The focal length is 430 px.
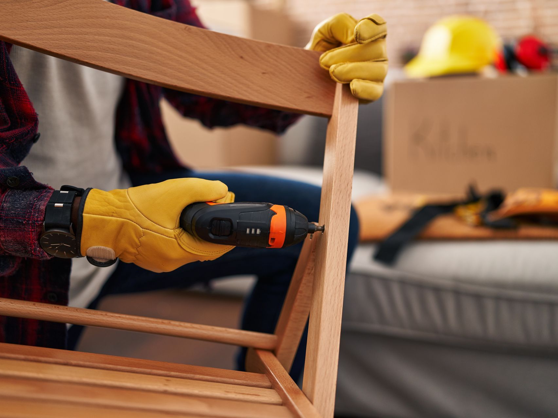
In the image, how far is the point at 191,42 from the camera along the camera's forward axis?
40 centimetres

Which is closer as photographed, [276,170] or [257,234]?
[257,234]

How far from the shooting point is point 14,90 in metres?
0.41

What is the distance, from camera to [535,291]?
2.47 feet

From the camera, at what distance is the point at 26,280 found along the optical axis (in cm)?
48

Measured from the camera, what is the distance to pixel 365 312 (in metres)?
0.84

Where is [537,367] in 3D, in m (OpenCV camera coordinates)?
(0.46, 0.29, 0.76)

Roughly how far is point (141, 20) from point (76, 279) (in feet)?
1.13

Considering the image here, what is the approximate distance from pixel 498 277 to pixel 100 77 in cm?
73

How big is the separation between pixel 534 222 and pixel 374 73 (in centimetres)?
66

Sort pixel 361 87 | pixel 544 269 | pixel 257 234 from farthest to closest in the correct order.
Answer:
1. pixel 544 269
2. pixel 361 87
3. pixel 257 234

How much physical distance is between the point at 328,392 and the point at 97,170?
42 cm

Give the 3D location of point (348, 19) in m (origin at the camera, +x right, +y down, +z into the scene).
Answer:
(0.07, -0.20, 0.44)

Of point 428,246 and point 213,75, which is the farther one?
point 428,246

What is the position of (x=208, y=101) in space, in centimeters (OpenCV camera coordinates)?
(-11, -17, 67)

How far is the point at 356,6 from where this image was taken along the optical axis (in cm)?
224

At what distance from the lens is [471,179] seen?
1.21 m

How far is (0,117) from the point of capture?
423mm

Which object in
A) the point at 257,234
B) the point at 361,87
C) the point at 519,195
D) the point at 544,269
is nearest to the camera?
the point at 257,234

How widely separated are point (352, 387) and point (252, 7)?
5.07 ft

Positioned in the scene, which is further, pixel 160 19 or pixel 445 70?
pixel 445 70

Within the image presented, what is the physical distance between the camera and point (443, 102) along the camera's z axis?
46.5 inches

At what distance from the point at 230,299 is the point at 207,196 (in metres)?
0.93
